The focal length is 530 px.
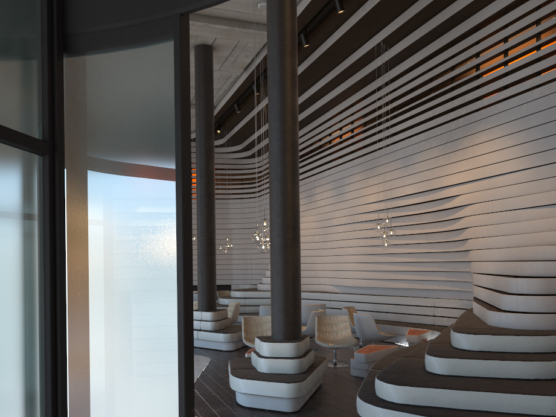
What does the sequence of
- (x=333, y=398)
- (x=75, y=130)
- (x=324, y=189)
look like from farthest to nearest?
(x=324, y=189), (x=333, y=398), (x=75, y=130)

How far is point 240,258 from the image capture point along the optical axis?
18729 millimetres

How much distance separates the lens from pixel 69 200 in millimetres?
1897

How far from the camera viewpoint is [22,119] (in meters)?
1.70

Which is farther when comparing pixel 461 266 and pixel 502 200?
pixel 461 266

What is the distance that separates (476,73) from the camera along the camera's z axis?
8462 mm

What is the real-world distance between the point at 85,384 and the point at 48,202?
645 millimetres

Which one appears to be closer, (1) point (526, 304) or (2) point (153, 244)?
(2) point (153, 244)

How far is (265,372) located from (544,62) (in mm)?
5392

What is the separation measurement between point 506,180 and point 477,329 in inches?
119

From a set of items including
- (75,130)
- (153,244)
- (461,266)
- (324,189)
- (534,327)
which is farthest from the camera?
(324,189)

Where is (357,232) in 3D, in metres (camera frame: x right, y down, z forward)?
(1.77, 0.54, 11.86)

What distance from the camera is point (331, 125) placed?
13548 mm

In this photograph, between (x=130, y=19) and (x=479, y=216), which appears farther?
(x=479, y=216)

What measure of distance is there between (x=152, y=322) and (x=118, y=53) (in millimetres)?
938

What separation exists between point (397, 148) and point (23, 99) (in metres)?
9.27

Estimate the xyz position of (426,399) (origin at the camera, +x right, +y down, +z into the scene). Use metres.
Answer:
(1.28, 1.64, 4.46)

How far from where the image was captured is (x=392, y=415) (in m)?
4.41

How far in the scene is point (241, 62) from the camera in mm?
11893

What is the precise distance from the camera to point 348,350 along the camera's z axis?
9719 mm

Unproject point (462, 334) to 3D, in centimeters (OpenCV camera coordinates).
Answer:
(186, 126, 526)

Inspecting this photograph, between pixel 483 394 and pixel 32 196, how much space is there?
12.9ft

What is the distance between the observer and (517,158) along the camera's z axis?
24.7ft
